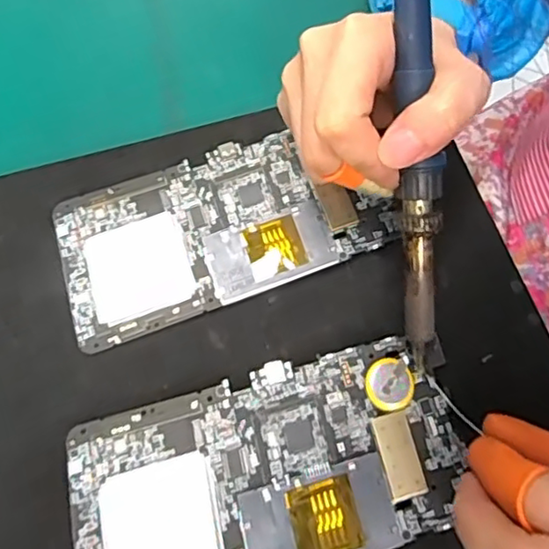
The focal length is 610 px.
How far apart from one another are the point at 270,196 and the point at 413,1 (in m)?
0.115

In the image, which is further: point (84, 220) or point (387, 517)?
point (84, 220)

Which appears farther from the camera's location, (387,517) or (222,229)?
(222,229)

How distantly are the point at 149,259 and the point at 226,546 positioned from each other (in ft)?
0.381

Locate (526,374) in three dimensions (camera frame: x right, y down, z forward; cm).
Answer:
(11.0, 4.1, 27.2)

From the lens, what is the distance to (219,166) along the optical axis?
0.970 ft

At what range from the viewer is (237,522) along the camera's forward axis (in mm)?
257

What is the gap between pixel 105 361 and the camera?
27.7 cm

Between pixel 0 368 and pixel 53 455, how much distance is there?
42 millimetres

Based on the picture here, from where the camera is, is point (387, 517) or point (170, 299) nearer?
point (387, 517)

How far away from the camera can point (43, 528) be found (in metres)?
0.262

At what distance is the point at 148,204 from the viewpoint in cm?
29.2

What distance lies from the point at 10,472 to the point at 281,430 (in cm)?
10.6

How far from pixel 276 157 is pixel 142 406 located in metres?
0.124

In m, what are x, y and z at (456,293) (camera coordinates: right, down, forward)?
(0.086, 0.007, 0.288)

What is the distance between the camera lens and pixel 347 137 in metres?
0.209

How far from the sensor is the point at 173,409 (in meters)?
0.269

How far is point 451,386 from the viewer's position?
27.3cm

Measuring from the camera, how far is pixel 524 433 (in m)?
0.237

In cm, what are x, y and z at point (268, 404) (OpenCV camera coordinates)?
(-0.1, 4.9, 26.7)

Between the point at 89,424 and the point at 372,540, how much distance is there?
118 mm
